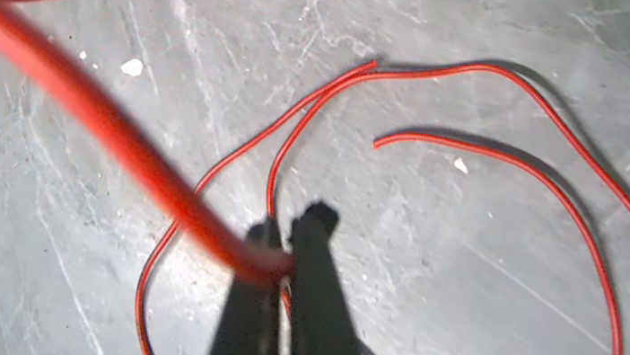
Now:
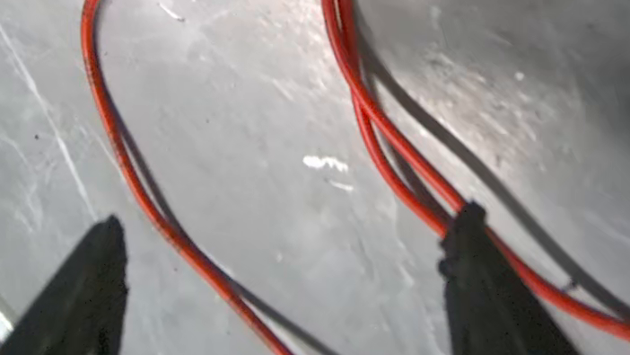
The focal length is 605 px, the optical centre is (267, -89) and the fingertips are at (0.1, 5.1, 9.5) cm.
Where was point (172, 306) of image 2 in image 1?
out of view
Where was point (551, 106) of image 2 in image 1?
[381, 291]
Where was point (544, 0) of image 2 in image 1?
[366, 231]
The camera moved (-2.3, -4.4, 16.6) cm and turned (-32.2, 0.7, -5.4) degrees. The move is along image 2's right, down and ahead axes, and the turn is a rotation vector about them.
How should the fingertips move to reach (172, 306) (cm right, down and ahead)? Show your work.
In image 1: out of view, so can't triangulate
Depth ≈ 17.7 cm
Right of the camera ≈ -2.8 cm
Down from the camera ≈ 10.8 cm
Offset = (right, down, depth) - fingertips = (-2.8, 10.8, 17.7) - (0.1, 5.1, 9.5) = (-2.9, 5.7, 8.2) cm
Is that point where the fingertips would close? no
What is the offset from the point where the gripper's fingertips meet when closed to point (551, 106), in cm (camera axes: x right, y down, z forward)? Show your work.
In image 1: (381, 291)
Lens distortion: small
Corrected for the turn = (381, 291) rotated by (32.2, -0.7, 5.4) degrees = (340, -83)
Shift in x = 340 - 551 = -211 px
Pixels from centre = 340 - 267 = 73 px
Depth = (focal length × move right - pixels from centre × move ahead) / shift = (605 × (-2.3) - 73 × 16.6) / (-211) = (-1391.5 - 1211.8) / (-211) = -2603.3 / (-211) = 12.3 cm
Right of the camera ≈ 5.8 cm
Down from the camera ≈ 3.7 cm
Offset = (right, down, depth) - fingertips = (5.8, 3.7, 12.3) - (0.1, 5.1, 9.5) = (5.7, -1.4, 2.8) cm
Is that point where the fingertips would close? no
